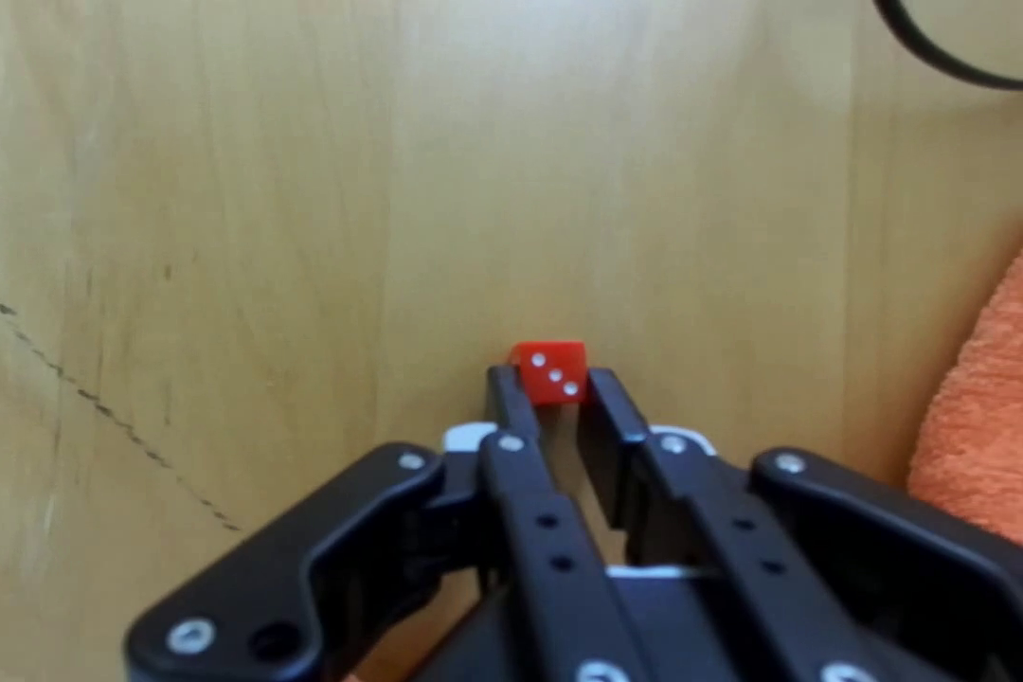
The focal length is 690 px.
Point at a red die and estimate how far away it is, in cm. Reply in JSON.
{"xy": [552, 370], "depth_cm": 16.7}
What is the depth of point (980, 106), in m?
0.19
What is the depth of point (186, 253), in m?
0.17
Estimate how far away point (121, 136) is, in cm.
17.5
